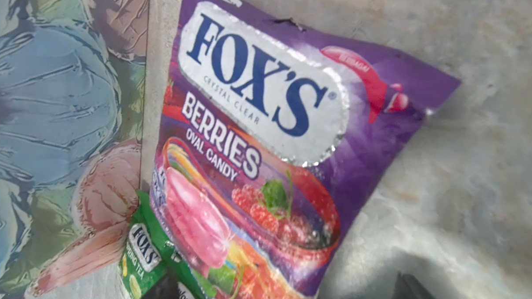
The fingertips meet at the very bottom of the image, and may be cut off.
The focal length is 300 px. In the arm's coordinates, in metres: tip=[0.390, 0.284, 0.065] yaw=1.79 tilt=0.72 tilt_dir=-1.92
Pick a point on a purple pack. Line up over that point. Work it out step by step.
Purple pack: at (296, 108)
Where the gripper would land: (315, 262)
Error right in the picture ≈ -0.006 m
Error up in the picture ≈ 0.054 m
Picture right, in the arm's axes = (cos(yaw), sin(yaw)) = (cos(1.79), sin(1.79)) = (-0.217, 0.976)
Picture up, in the arm's axes = (-sin(yaw), cos(yaw)) = (-0.976, -0.217)
Move = error right · picture right + error up · picture up = -0.006 · (-0.217, 0.976) + 0.054 · (-0.976, -0.217) = (-0.051, -0.018) m
New position = tip + move = (0.390, 0.284) + (-0.051, -0.018) = (0.339, 0.266) m
Length of the move = √((-0.051)² + (-0.018)²) = 0.054 m
Lined up before moving (within 0.02 m)? 0.054 ≥ 0.02, so no
